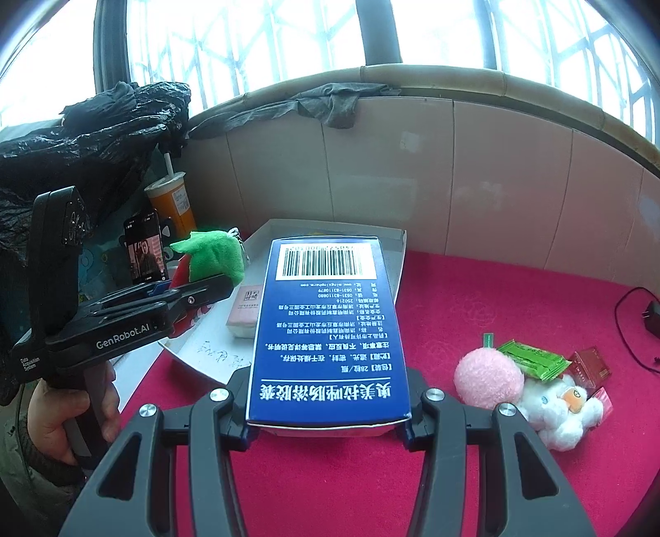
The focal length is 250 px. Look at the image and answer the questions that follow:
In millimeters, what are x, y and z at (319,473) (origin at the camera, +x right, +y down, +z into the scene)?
(-7, 168, 175)

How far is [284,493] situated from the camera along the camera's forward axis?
0.161m

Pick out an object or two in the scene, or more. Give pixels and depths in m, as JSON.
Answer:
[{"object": "blue medicine box", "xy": [326, 326], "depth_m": 0.084}, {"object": "pink pompom", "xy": [489, 376], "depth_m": 0.173}, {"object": "red cloth", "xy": [474, 298], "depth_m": 0.310}]

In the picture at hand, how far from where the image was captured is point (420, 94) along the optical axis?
10.99 inches

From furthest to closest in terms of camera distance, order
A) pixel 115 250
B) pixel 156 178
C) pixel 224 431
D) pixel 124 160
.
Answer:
pixel 156 178 → pixel 115 250 → pixel 124 160 → pixel 224 431

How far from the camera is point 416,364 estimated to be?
0.250m

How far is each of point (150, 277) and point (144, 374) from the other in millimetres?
154

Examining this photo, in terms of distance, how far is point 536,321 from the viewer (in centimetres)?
25.3

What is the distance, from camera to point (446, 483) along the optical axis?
0.133ft

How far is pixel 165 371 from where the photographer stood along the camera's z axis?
0.269 m

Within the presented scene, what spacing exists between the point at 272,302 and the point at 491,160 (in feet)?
1.181

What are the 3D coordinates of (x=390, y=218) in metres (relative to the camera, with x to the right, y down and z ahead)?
(0.104, -0.101, 0.398)

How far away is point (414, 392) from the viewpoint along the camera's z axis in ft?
0.267

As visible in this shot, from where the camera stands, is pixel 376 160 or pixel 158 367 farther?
pixel 376 160

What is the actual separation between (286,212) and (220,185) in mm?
166

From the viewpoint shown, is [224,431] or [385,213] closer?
[224,431]

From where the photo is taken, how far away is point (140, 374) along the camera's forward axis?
10.35 inches

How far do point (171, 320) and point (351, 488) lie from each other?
0.626 ft
